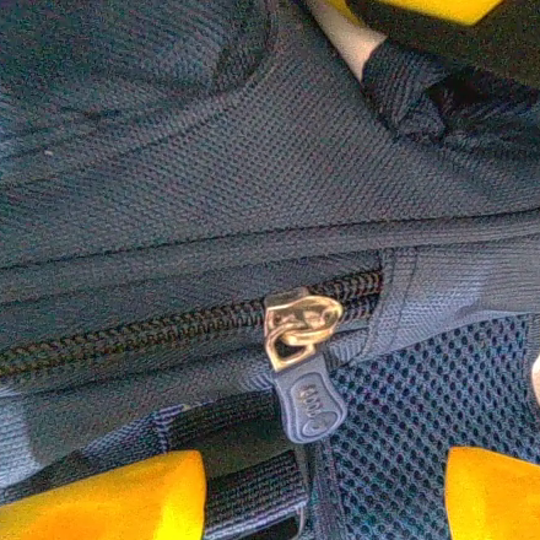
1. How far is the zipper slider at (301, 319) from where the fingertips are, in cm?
3.1 cm
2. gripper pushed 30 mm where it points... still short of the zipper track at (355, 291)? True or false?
false
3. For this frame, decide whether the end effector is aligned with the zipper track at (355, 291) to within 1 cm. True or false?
false
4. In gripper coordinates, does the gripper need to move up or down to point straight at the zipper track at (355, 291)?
up
